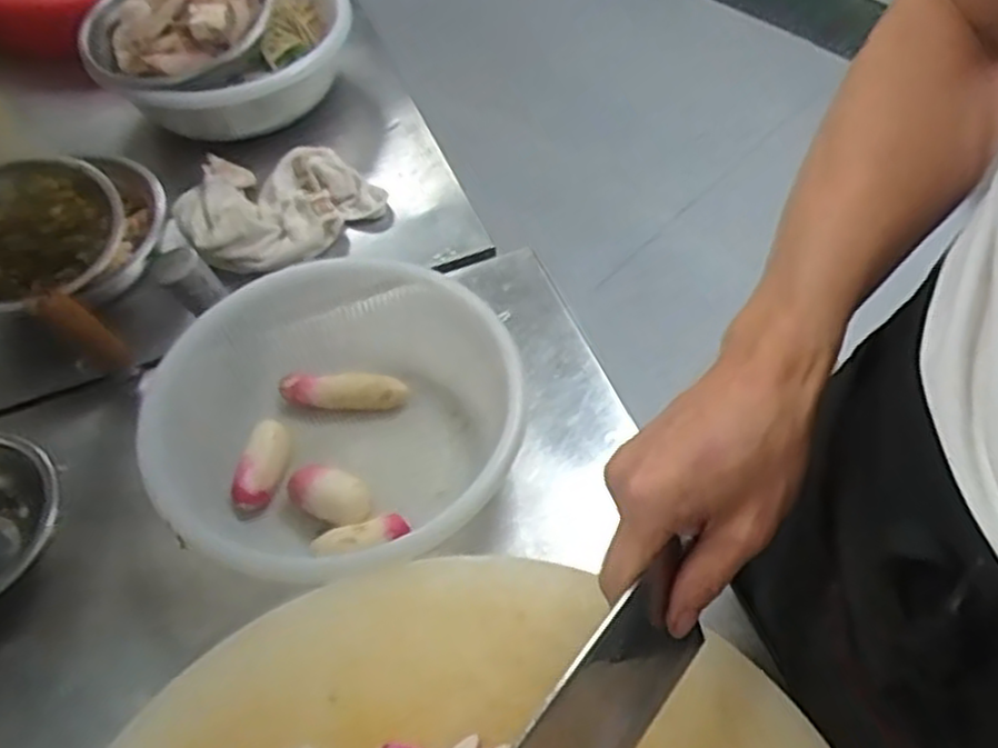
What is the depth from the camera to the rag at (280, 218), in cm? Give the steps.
Edge pixels: (173, 218), (387, 199)
Actual size across the line of sight ~ 19.4 cm
Size in the image = sqrt((387 - 173)**2 + (218 - 199)**2) = 215 px
Focal length ~ 850 px
Depth = focal length * actual size / size in the image = 850 * 19.4 / 215 = 76.7 cm
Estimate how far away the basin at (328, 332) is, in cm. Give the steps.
Edge pixels: (135, 425), (523, 425)
Actual size across the line of sight ~ 27.4 cm
Size in the image = 523 - 135 = 388 px
Depth = focal length * actual size / size in the image = 850 * 27.4 / 388 = 60.0 cm
